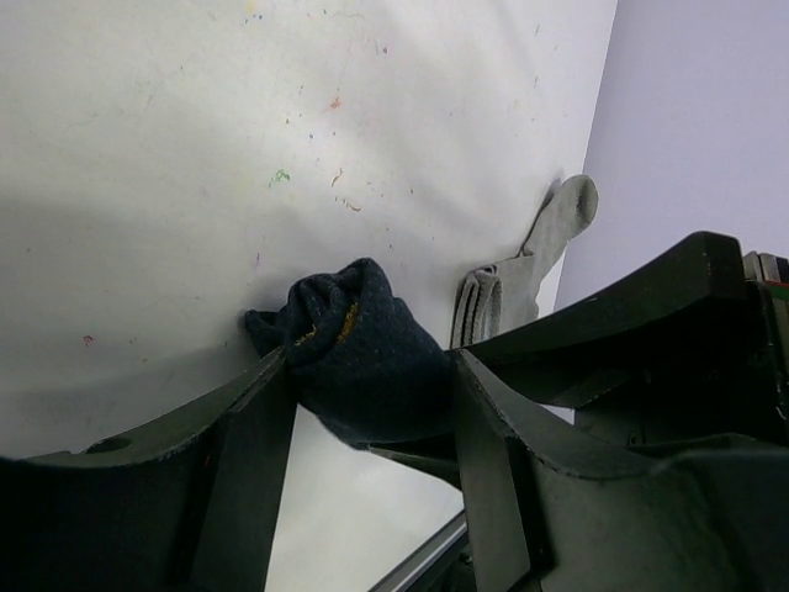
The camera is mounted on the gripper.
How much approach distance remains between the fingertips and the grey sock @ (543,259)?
10.2 in
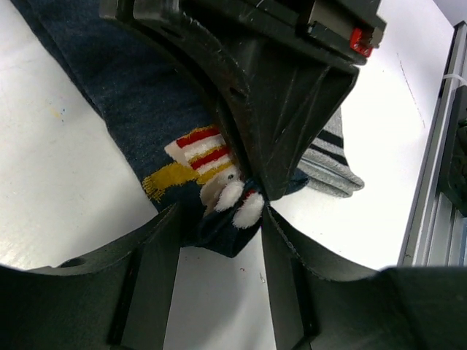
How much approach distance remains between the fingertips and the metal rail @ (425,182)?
4.2 in
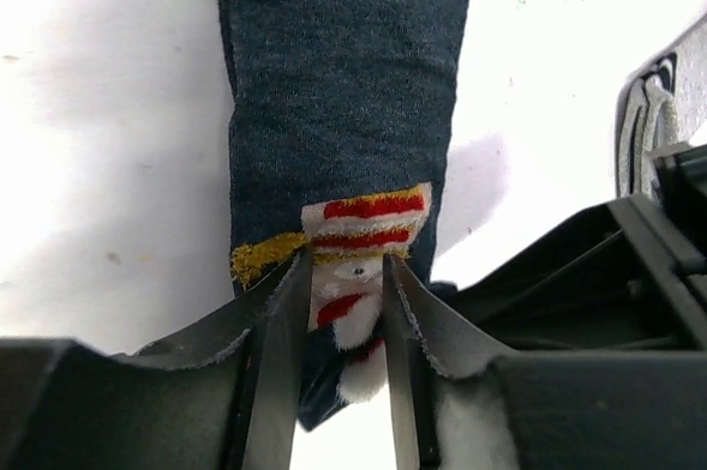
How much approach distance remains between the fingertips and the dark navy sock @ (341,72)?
1.2 in
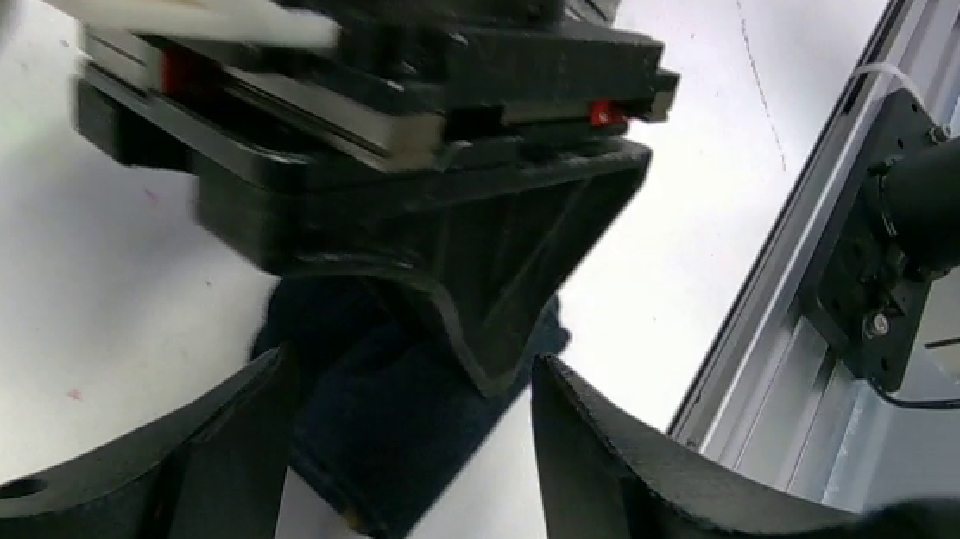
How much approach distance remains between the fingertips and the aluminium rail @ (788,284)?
4.9 in
